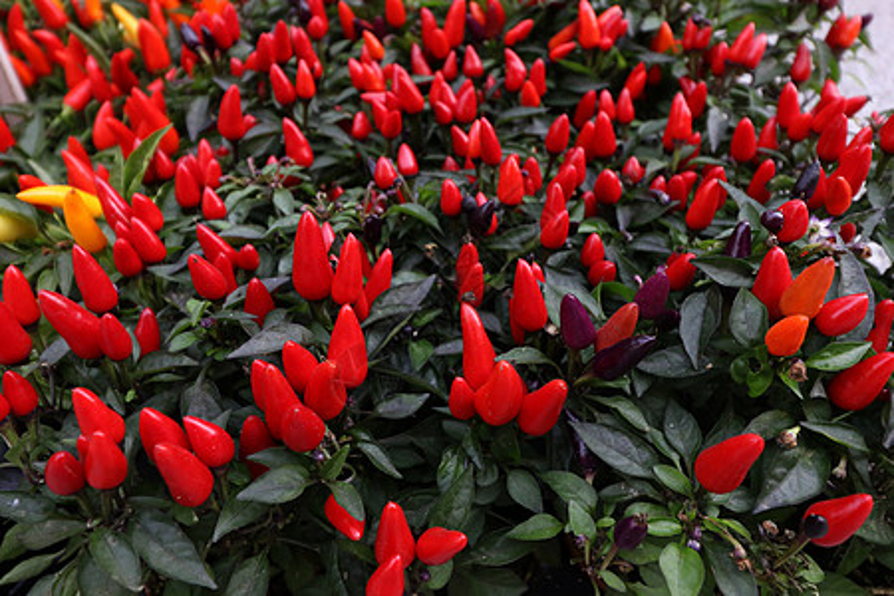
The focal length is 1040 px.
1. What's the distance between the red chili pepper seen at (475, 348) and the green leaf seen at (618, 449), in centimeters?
Looks like 6.2 cm.
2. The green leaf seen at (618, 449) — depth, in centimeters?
Approximately 35.7 cm.
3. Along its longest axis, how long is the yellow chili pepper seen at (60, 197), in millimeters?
close to 35 mm
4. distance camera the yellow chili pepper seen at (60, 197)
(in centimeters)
The yellow chili pepper seen at (60, 197) sits about 42.8 cm away.
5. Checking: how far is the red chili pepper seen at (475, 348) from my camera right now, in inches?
13.6 in, roughly.
